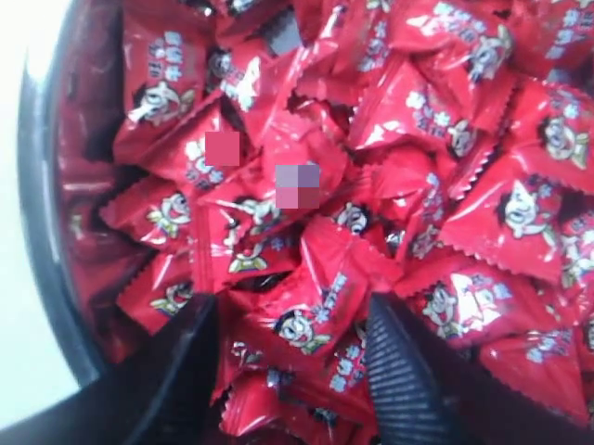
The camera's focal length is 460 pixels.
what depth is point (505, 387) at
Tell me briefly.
The depth of point (505, 387) is 0.076 m.
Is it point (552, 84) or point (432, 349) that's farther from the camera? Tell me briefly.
Comparing how far point (552, 84) and point (432, 349) are from the camera, the farther is point (552, 84).
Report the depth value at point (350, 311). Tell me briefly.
From where the picture was taken, point (350, 311) is about 0.121 m away.
